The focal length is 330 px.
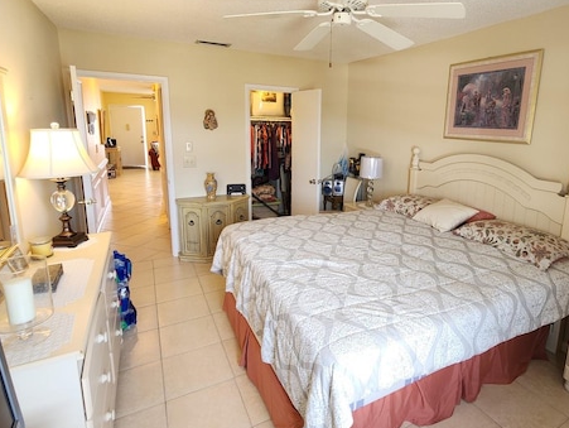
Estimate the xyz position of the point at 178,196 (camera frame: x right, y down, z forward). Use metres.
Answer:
(-1.18, -0.23, 4.04)

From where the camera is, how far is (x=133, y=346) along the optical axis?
2.57 m

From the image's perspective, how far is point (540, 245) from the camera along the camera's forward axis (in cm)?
195

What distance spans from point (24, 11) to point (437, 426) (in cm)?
357

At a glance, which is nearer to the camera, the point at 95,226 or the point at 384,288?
the point at 384,288

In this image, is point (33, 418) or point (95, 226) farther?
point (95, 226)

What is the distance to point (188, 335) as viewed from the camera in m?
2.66

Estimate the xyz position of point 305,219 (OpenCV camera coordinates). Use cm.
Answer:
(22, 3, 303)

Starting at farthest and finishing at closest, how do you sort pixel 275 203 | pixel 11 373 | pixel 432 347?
1. pixel 275 203
2. pixel 432 347
3. pixel 11 373

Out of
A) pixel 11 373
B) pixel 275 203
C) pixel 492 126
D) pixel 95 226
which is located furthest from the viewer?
pixel 275 203

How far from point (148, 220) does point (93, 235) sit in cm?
332

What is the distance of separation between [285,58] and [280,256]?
2898mm

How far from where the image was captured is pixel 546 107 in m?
2.11

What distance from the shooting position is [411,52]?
10.6 ft

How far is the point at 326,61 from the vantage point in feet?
13.7

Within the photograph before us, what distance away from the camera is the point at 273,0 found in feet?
7.17

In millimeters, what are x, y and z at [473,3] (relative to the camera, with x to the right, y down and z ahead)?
(1294, -1442, 1979)

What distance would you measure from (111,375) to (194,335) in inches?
31.4

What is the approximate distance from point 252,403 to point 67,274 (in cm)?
119

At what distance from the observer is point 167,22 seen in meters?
2.86

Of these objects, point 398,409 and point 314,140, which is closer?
point 398,409

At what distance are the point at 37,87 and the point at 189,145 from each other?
156 cm

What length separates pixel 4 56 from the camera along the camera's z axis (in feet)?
6.45
